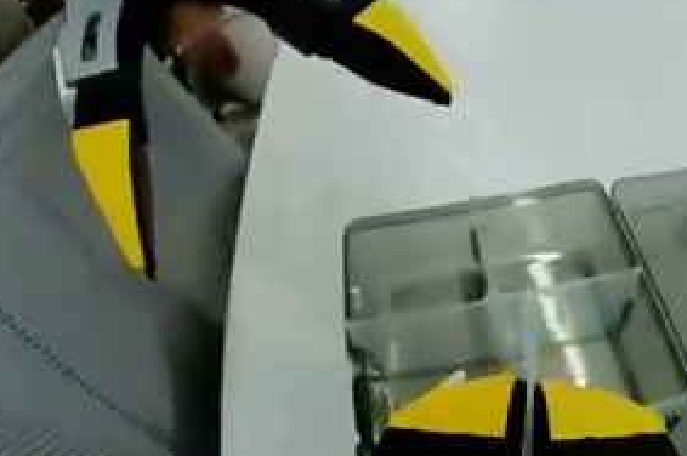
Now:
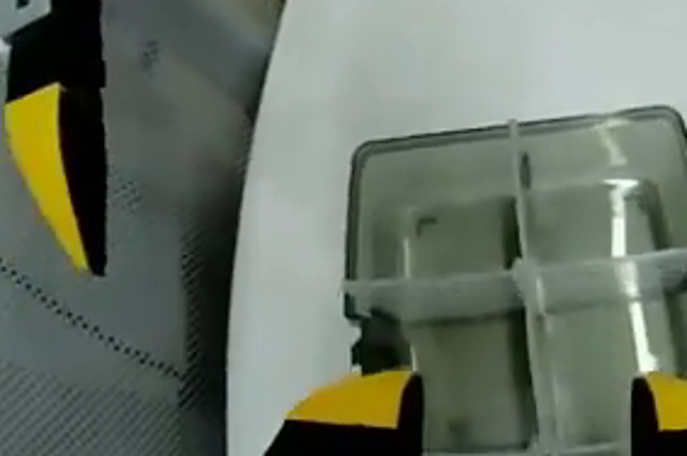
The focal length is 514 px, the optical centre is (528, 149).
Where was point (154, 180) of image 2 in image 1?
hidden
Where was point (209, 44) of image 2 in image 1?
[194, 150]
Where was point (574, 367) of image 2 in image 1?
hidden
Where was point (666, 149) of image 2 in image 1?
[593, 213]
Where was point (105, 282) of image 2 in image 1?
[98, 346]
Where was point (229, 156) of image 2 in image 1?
[209, 252]
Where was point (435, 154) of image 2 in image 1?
[410, 227]
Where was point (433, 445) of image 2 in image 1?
out of view
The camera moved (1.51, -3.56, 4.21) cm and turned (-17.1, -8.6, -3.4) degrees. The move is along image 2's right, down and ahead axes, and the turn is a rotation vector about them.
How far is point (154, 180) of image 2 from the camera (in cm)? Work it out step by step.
Match in image 1: hidden, so can't triangulate
Depth ≈ 21.0 cm
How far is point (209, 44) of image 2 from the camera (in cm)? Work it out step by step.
Match in image 1: (194, 150)
Lens distortion: too large to triangulate
Depth ≈ 24.4 cm
